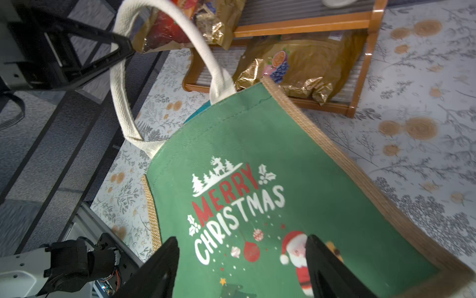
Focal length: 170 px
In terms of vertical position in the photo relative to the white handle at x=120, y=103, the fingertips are further down.
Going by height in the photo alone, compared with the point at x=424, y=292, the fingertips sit higher.
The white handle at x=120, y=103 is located 21.2 centimeters from the end effector's fingertips.
